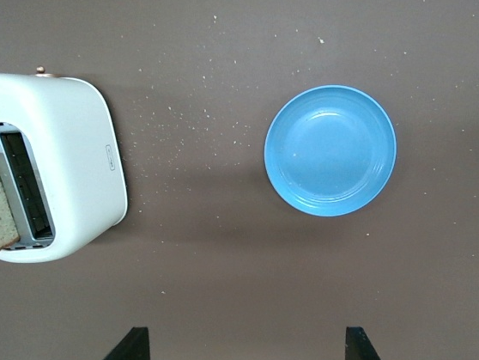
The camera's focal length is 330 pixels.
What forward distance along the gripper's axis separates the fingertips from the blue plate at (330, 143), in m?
Approximately 0.361 m

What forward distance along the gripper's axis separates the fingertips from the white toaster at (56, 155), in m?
Approximately 0.221 m

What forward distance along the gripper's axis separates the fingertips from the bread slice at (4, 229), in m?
Approximately 0.219 m

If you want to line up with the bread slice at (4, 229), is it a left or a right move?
Left

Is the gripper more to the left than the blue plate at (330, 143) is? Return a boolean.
True

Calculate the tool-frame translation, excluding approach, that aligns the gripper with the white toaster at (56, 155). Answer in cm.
Left: 23.4 cm / up: 10.4 cm

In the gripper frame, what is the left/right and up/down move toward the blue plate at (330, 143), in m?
Right: 0.103 m / up: 0.130 m

